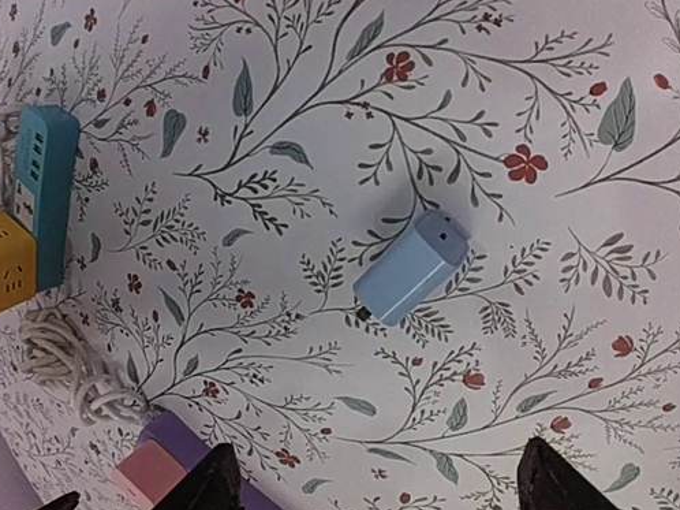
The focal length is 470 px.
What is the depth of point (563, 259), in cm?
20.9
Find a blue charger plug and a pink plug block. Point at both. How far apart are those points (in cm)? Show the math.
Blue charger plug: at (430, 250), depth ~ 18.6 cm
Pink plug block: at (148, 475), depth ~ 27.6 cm
Difference in the image plane ~ 25.1 cm
Depth difference = 27.6 - 18.6 = 9.0 cm
Total distance = sqrt(difference in the image plane**2 + depth difference**2) = sqrt(25.1**2 + 9.0**2) = 26.7 cm
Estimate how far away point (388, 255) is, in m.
0.195
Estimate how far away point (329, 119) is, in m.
0.233
